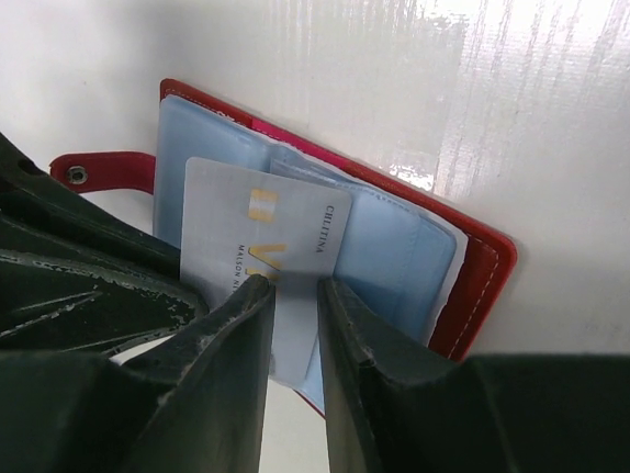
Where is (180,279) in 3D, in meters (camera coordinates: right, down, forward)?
(-0.050, 0.016, 0.160)

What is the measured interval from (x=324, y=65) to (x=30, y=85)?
26.4cm

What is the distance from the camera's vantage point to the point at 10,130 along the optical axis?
0.35m

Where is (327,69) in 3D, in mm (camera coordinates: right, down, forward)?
(4, -54, 139)

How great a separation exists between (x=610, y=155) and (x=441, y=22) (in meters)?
0.05

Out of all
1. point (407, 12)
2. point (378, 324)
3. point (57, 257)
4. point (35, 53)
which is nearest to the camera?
point (378, 324)

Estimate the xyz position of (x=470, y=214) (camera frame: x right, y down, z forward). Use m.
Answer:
(0.043, -0.006, 0.121)

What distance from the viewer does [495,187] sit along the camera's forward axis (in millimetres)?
115

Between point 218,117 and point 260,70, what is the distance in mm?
27

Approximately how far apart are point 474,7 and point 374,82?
33 millimetres

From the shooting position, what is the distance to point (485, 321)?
0.13 metres

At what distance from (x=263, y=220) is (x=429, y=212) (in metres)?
0.05

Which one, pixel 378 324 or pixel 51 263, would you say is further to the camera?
pixel 51 263

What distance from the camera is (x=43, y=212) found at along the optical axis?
14.6cm

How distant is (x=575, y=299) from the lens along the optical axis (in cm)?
11.0

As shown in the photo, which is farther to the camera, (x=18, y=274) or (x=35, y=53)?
(x=35, y=53)

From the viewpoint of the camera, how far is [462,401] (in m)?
0.03

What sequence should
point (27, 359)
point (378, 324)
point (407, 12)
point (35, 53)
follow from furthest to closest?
point (35, 53) > point (407, 12) > point (378, 324) > point (27, 359)

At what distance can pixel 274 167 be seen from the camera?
15.6cm

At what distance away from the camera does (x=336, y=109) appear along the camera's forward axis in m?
0.14

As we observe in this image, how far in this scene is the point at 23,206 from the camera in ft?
0.47

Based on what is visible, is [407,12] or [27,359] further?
[407,12]

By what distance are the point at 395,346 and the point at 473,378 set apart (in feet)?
0.17
